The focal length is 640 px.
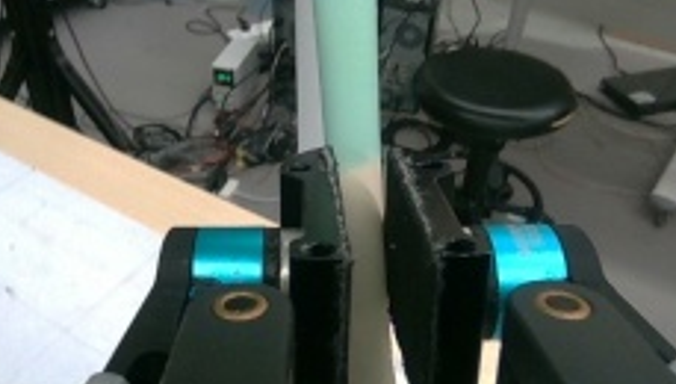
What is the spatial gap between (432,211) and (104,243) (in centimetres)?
55.8

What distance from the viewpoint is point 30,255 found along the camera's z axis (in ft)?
1.89

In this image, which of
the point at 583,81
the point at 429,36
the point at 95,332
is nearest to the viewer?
the point at 95,332

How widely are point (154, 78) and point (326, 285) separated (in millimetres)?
2243

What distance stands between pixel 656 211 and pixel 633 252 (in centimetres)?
18.4

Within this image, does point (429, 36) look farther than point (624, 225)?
Yes

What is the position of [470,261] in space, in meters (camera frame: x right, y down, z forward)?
(0.015, 0.008, 0.077)

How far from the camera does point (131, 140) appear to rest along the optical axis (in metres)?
1.85

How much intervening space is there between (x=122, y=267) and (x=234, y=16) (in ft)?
7.22

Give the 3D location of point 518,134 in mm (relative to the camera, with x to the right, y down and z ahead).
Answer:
(319, -103, 1167)

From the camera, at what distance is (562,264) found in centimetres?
8.4

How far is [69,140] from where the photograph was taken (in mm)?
727

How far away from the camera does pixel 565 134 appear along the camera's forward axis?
2.03 m

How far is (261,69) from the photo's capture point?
2226 millimetres

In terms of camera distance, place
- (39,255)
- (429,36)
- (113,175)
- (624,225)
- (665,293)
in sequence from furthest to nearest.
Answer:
1. (429,36)
2. (624,225)
3. (665,293)
4. (113,175)
5. (39,255)

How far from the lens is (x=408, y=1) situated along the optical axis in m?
1.83

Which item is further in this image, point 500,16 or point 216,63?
point 500,16

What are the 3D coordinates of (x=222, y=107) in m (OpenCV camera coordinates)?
(-0.369, -0.268, 2.021)

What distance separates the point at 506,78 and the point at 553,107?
0.359 ft

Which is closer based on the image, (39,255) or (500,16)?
(39,255)

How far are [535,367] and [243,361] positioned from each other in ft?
0.10

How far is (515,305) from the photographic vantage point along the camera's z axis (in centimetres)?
7.1

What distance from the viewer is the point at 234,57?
7.001ft
